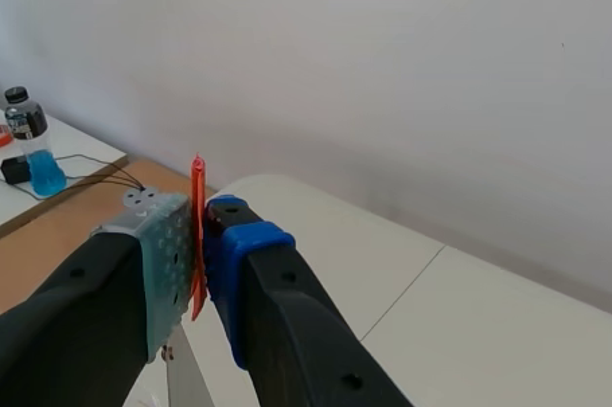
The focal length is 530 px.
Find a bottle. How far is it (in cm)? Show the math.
Position in the image: (24, 117)
Edges: (13, 87), (54, 194)
Size in pixels = sqrt((54 - 13)**2 + (194 - 87)**2) = 115 px
Physical size ~ 22.9 cm
Distance = focal length * physical size / size in pixels = 530 * 22.9 / 115 = 105.5 cm
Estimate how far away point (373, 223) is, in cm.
60.7
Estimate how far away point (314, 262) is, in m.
0.567
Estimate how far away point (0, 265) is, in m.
0.939
